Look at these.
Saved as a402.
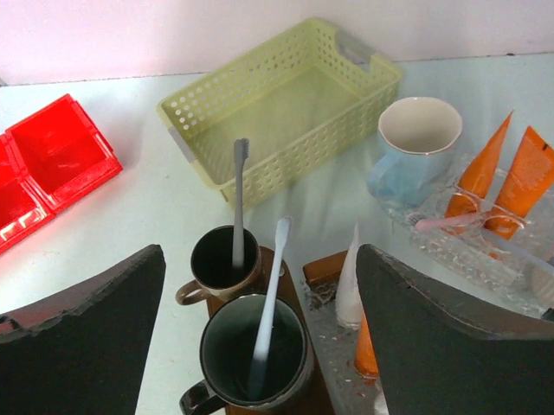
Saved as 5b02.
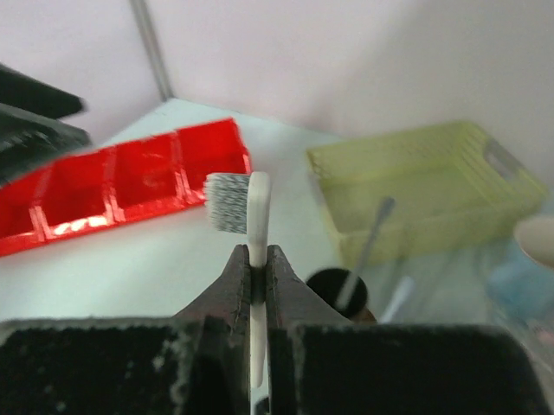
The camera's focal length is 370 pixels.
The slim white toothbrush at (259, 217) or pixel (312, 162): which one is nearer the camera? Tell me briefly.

The slim white toothbrush at (259, 217) is in front.

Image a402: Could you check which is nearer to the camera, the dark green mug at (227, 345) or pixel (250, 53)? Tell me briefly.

The dark green mug at (227, 345) is the nearer one.

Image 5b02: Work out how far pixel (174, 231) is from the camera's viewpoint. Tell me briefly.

About 62.5 cm.

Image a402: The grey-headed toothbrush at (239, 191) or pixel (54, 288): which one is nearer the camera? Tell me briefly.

The grey-headed toothbrush at (239, 191) sits closer.

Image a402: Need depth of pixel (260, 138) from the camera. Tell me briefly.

Somewhere near 57.4 cm.

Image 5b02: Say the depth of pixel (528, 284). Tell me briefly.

Pixel (528, 284) sits about 39.3 cm away.

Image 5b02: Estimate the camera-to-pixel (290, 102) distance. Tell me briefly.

83.4 cm or so.

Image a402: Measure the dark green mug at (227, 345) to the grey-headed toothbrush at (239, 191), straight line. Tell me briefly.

It comes to 13.8 cm.

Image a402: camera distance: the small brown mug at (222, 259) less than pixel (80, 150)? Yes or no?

Yes.

